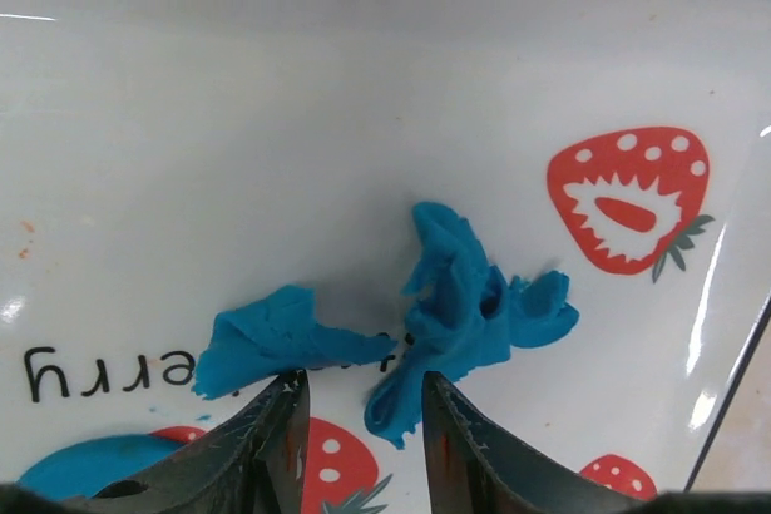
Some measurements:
Determine whether the gripper is lined up with the white strawberry tray seen at (131,162) to a tolerance of 5 centimeters. no
In the direction the gripper is pointing, how far off is the white strawberry tray seen at (131,162)? 1.9 centimeters
